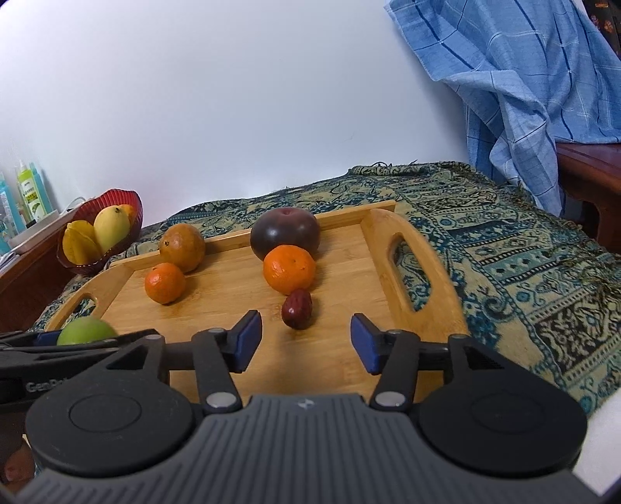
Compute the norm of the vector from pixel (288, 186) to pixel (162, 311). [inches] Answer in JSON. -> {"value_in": 18.8}
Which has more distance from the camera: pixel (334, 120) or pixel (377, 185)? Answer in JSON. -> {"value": "pixel (334, 120)"}
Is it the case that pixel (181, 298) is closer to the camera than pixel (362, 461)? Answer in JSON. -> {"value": false}
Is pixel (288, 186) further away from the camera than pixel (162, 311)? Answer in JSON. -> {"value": true}
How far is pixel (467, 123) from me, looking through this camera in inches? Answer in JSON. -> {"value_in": 21.8}
